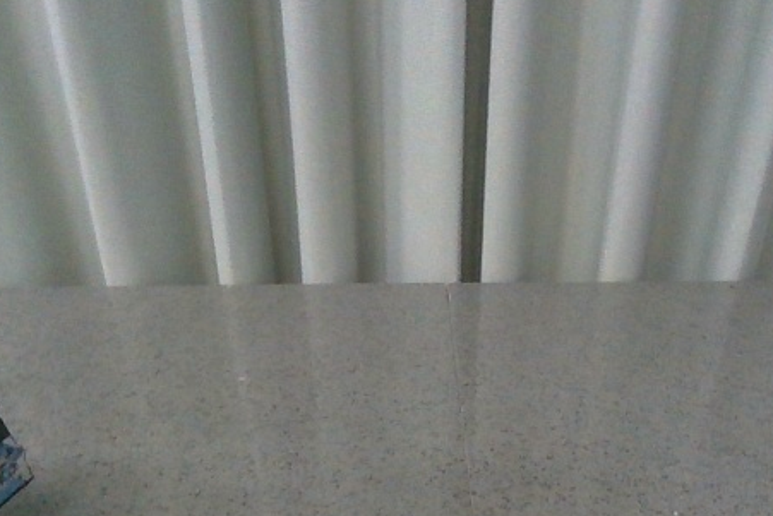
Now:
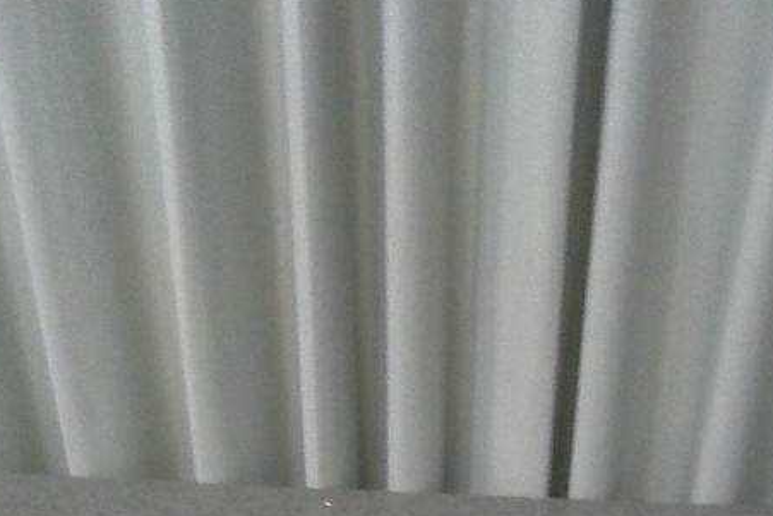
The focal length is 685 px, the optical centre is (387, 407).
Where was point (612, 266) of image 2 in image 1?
[516, 24]
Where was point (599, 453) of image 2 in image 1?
[509, 234]
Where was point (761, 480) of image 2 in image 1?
[665, 259]
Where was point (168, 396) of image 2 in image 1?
[68, 199]
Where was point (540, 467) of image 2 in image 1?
[452, 251]
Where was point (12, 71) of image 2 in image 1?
out of view
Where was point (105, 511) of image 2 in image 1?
[9, 311]
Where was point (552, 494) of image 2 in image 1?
[466, 281]
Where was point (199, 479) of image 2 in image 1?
[109, 283]
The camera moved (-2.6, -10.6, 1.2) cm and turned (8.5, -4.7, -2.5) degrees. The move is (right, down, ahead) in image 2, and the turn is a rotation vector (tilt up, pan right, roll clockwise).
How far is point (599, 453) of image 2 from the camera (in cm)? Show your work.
Match in image 1: (509, 234)
Lens distortion: small
Corrected for the turn = (509, 234) rotated by (-8.5, 4.7, 2.5) degrees = (569, 343)
Parallax in y = 343 - 453 = -110 px
Pixels from centre = 343 - 407 = -64 px
Depth = (focal length * move down - pixels from centre * move ahead) / parallax = (685 * (-10.6) - (-64) * 1.2) / (-110) = (-7261 - (-76.8)) / (-110) = -7184.2 / (-110) = 65.3 cm
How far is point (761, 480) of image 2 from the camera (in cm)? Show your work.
Match in image 1: (665, 259)
Lens distortion: small
Corrected for the turn = (665, 259) rotated by (-8.5, 4.7, 2.5) degrees = (731, 373)
Parallax in y = 373 - 480 = -107 px
Pixels from centre = 373 - 407 = -34 px
Depth = (focal length * move down - pixels from centre * move ahead) / parallax = (685 * (-10.6) - (-34) * 1.2) / (-107) = (-7261 - (-40.8)) / (-107) = -7220.2 / (-107) = 67.5 cm
